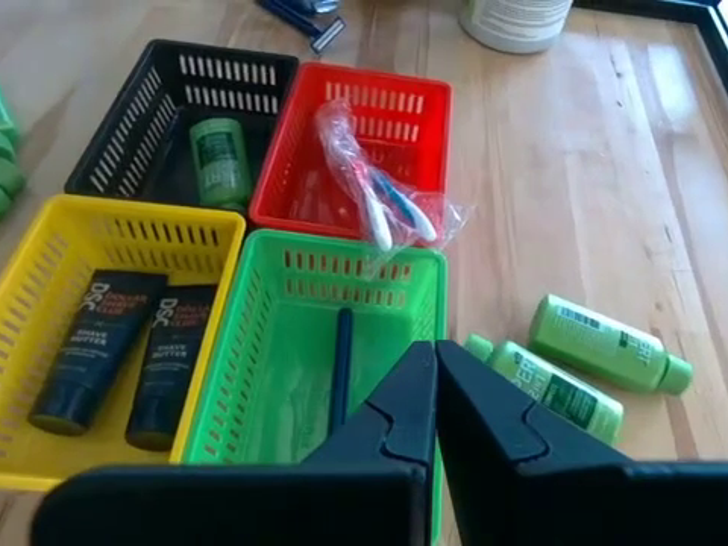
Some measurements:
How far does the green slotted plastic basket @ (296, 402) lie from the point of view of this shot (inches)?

11.3 in

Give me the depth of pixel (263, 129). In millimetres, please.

404 mm

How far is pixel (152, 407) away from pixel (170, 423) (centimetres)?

1.4 cm

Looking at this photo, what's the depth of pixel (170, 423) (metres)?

0.252 m

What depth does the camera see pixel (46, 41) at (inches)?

17.7 in

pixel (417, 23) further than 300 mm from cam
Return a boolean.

true

